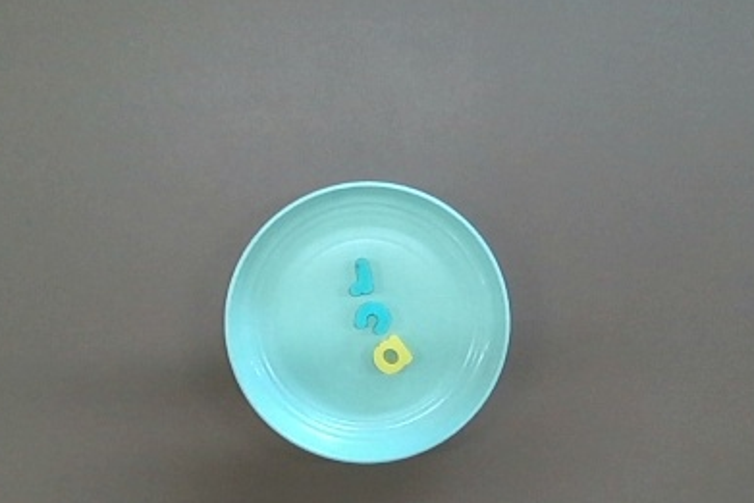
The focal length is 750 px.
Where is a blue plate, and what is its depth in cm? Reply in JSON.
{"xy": [378, 257], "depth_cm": 53.2}
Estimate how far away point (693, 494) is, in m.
0.570
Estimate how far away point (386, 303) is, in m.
0.538
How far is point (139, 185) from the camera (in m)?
0.523
